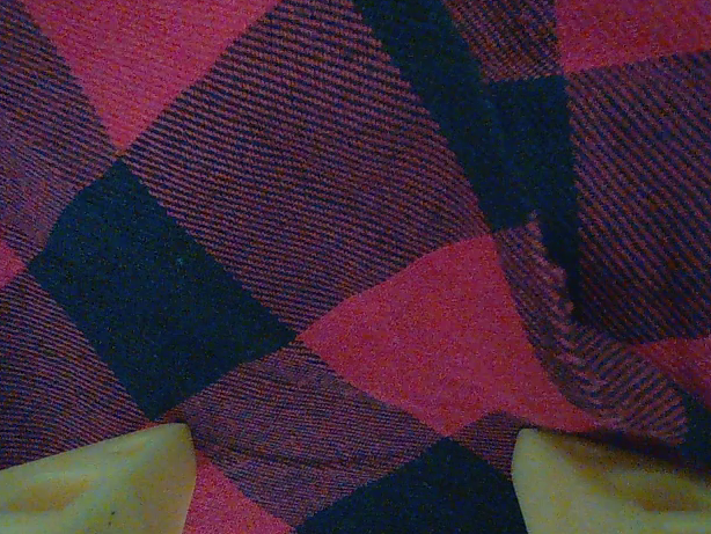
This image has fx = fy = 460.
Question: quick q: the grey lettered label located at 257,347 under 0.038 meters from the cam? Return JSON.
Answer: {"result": null}

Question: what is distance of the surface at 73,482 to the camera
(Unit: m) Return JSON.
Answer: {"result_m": 0.070}

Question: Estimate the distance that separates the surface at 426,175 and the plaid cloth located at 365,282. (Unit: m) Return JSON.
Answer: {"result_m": 0.021}

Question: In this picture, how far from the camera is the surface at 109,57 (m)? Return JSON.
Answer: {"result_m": 0.077}

